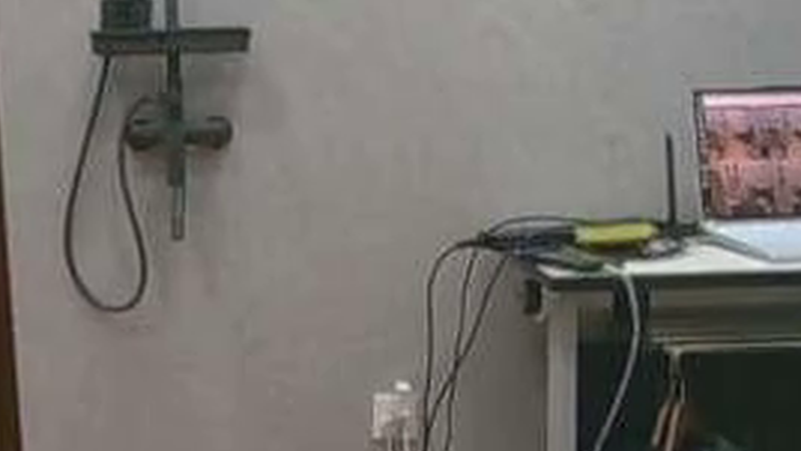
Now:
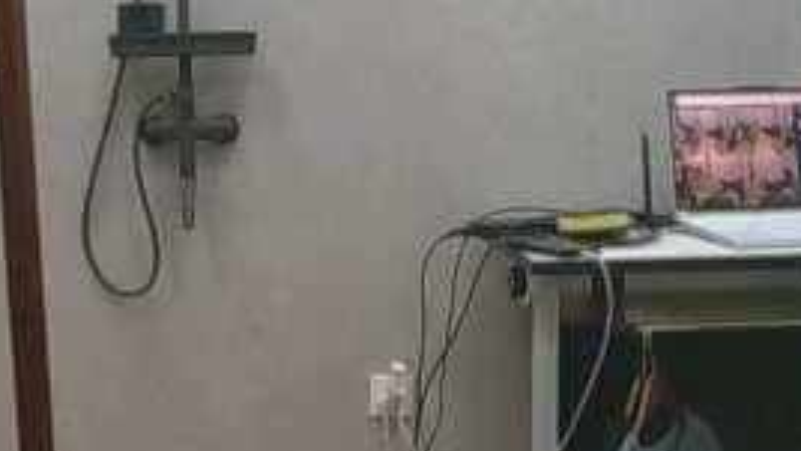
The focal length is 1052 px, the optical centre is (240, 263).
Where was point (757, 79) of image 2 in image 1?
[789, 78]
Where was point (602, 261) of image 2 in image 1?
[626, 276]
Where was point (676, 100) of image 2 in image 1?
[703, 100]
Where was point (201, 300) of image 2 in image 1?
[192, 315]
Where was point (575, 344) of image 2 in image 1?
[596, 365]
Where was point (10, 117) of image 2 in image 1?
out of view
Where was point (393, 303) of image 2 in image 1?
[397, 318]
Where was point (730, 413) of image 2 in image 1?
[763, 439]
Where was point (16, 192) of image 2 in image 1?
out of view
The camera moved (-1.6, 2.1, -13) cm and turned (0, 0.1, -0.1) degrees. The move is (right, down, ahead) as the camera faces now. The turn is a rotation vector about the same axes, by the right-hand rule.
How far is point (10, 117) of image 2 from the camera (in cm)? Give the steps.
Match in image 1: out of view, so can't triangulate
Depth ~ 131.8 cm
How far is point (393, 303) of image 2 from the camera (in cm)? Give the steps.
Match in image 1: (397, 318)
Lens distortion: small
Corrected for the turn = (397, 318) rotated by (0, -0.1, 0.1) degrees = (395, 318)
Parallax in y = 318 - 303 = 15 px
Pixels from centre = 318 - 263 = 55 px
Depth = (focal length * move down - pixels from centre * move ahead) / parallax = (1052 * 2.1 - 55 * (-13)) / 15 = (2209.2 - (-715)) / 15 = 2924.2 / 15 = 194.9 cm
